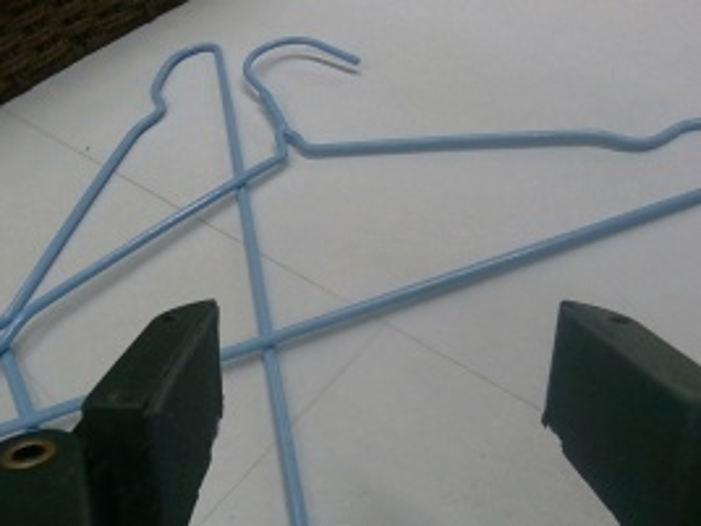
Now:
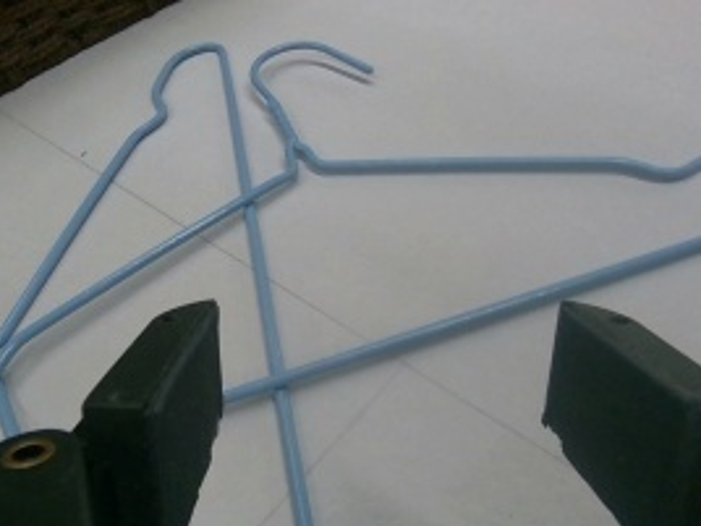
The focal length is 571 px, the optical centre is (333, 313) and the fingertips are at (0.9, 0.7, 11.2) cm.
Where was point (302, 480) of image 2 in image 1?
[288, 432]
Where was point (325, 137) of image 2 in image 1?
[314, 123]
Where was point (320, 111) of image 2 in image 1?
[309, 100]
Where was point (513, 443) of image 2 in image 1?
[493, 395]
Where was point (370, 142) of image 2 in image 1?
[356, 126]
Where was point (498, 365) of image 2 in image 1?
[473, 321]
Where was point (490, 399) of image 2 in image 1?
[467, 352]
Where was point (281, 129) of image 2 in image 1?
[272, 117]
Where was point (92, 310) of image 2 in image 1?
[95, 285]
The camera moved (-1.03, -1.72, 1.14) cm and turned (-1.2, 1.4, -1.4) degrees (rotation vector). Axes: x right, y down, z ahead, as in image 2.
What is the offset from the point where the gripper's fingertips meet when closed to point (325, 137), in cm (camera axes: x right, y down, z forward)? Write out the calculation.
Match in image 1: (314, 123)
Lens distortion: small
Corrected for the turn = (314, 123) rotated by (1.2, -1.4, 1.4) degrees = (305, 109)
Disparity in y = 109 - 137 = -28 px
Pixels from centre = 109 - 313 = -204 px
Depth = (focal length * move down - pixels from centre * move ahead) / disparity = (571 * (-1.72) - (-204) * 1.14) / (-28) = (-982.12 - (-232.56)) / (-28) = -749.56 / (-28) = 26.8 cm
Right of the camera = (x - centre x) * depth / focal length = (325 - 333) * 26.8 / 571 = -0.4 cm
Down from the camera = (y - centre y) * depth / focal length = (137 - 313) * 26.8 / 571 = -8.3 cm
Offset = (right, down, depth) - fingertips = (-0.4, -8.3, 26.8) - (0.9, 0.7, 11.2) = (-1.3, -9.0, 15.6) cm
Between the fingers? no
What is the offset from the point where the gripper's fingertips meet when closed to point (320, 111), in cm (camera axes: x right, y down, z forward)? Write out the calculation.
Match in image 1: (309, 100)
Lens distortion: small
Corrected for the turn = (309, 100) rotated by (1.2, -1.4, 1.4) degrees = (300, 85)
Disparity in y = 85 - 111 = -26 px
Pixels from centre = 85 - 313 = -228 px
Depth = (focal length * move down - pixels from centre * move ahead) / disparity = (571 * (-1.72) - (-228) * 1.14) / (-26) = (-982.12 - (-259.92)) / (-26) = -722.2 / (-26) = 27.8 cm
Right of the camera = (x - centre x) * depth / focal length = (320 - 333) * 27.8 / 571 = -0.6 cm
Down from the camera = (y - centre y) * depth / focal length = (111 - 313) * 27.8 / 571 = -9.8 cm
Offset = (right, down, depth) - fingertips = (-0.6, -9.8, 27.8) - (0.9, 0.7, 11.2) = (-1.5, -10.5, 16.6) cm
Between the fingers? no
